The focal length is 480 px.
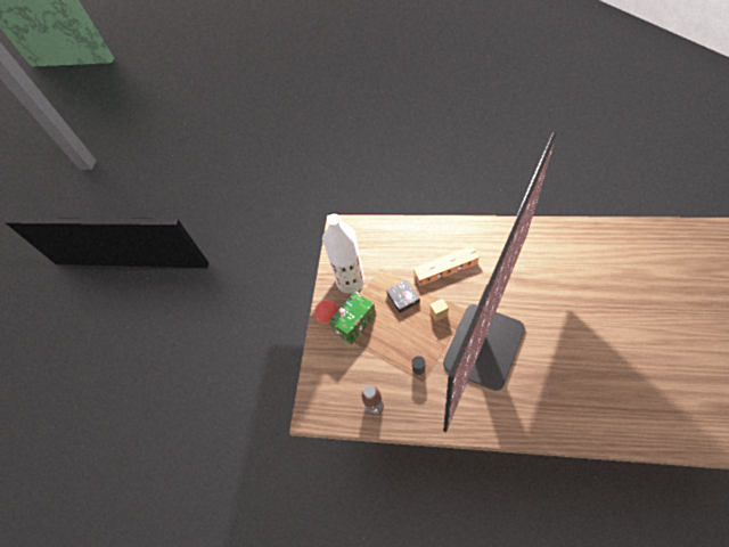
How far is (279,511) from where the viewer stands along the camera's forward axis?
5.758 ft

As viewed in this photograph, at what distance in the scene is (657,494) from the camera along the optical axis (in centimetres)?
164.6

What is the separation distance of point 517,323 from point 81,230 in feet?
6.34

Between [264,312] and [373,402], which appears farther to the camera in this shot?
[264,312]

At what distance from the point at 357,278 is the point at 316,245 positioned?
980 mm

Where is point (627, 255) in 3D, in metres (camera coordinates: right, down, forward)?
(0.780, -0.052, 1.432)

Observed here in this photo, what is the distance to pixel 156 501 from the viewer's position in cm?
182.1

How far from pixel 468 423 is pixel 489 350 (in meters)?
0.21

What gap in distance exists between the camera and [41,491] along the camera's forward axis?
6.205ft

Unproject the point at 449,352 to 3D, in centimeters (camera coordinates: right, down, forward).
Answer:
(23.4, 21.8, 132.8)

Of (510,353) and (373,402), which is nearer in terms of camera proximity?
(373,402)

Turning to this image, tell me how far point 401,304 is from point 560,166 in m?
1.51

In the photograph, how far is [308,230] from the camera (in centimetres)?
241.9

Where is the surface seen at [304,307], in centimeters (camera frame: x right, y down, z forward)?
(-27.2, 15.3, 219.0)

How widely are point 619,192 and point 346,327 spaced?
1.70m

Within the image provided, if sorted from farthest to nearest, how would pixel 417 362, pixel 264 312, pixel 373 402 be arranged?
pixel 264 312 > pixel 417 362 > pixel 373 402

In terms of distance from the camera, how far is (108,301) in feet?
7.65

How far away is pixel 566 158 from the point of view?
2.47 meters

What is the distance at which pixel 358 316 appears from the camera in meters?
1.35

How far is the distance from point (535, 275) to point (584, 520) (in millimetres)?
883

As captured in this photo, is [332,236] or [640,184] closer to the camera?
[332,236]

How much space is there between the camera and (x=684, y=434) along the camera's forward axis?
1.16 m

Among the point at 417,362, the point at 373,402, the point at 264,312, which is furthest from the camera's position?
the point at 264,312
